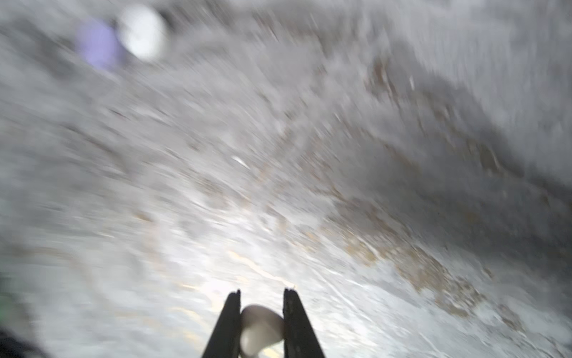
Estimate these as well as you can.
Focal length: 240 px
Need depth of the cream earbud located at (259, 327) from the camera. 7.5 centimetres
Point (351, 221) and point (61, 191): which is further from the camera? point (61, 191)
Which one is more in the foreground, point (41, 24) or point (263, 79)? point (263, 79)
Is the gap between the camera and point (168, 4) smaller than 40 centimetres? yes
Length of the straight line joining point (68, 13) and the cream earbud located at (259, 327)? 41.4 centimetres
